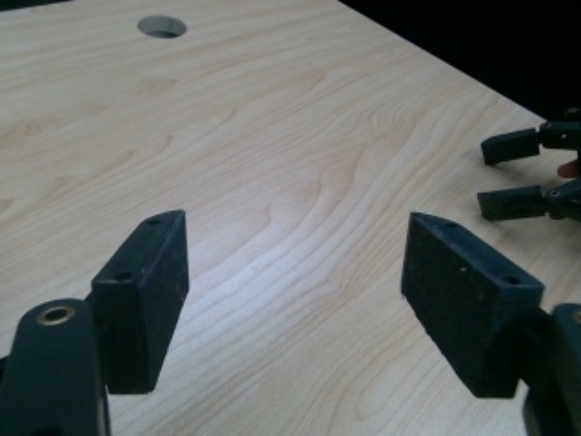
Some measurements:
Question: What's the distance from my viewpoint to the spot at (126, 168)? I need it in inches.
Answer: 10.5 inches

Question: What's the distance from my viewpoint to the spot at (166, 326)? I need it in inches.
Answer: 3.2 inches

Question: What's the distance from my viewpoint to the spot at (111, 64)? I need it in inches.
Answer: 13.3 inches

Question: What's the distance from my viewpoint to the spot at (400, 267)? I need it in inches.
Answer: 10.3 inches

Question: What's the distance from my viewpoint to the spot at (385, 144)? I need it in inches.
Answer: 13.6 inches

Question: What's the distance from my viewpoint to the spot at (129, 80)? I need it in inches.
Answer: 12.9 inches

